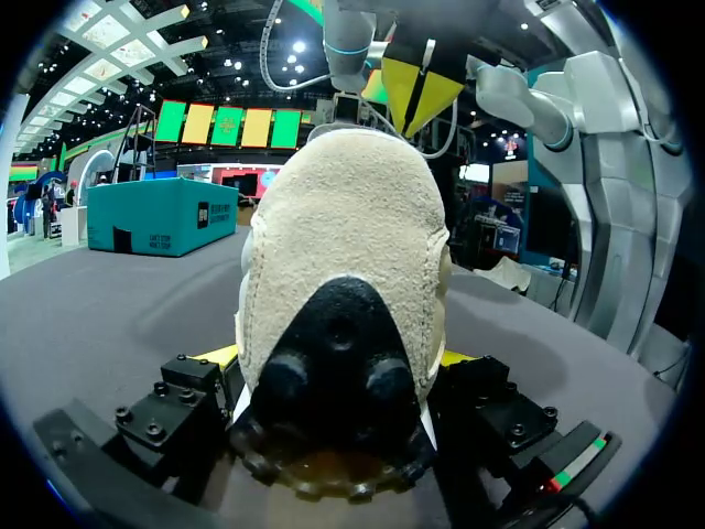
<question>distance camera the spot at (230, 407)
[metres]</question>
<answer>Roughly 0.07 m.</answer>
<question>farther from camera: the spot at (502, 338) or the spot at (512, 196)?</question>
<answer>I think the spot at (512, 196).</answer>
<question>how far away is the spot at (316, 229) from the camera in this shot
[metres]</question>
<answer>The camera is 0.05 m from the spot at (316, 229).</answer>
